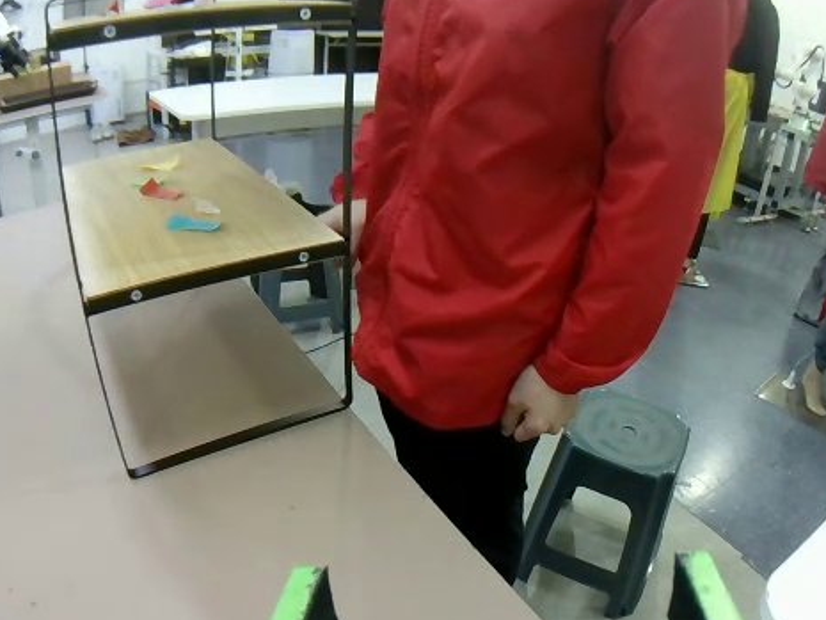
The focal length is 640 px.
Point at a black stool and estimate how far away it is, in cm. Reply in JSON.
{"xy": [611, 482], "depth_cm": 126.4}
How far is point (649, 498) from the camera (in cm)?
124.0
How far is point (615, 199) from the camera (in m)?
0.517
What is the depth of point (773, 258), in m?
3.564
